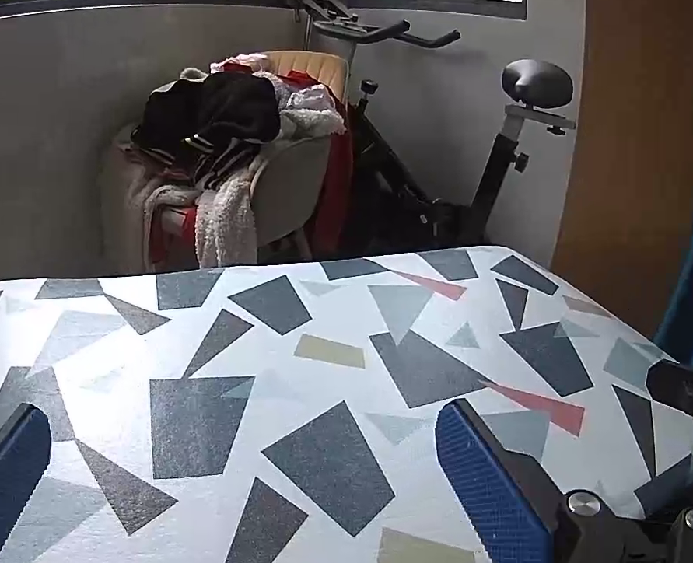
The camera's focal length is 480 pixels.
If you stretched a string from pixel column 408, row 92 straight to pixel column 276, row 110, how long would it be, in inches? ~29.3 in
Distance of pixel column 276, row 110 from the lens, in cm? ~103.0 cm
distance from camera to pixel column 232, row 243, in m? ~1.016 m
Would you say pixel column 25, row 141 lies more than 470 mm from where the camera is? yep
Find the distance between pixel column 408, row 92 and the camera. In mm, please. ~1602 mm
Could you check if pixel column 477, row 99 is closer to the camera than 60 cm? nope
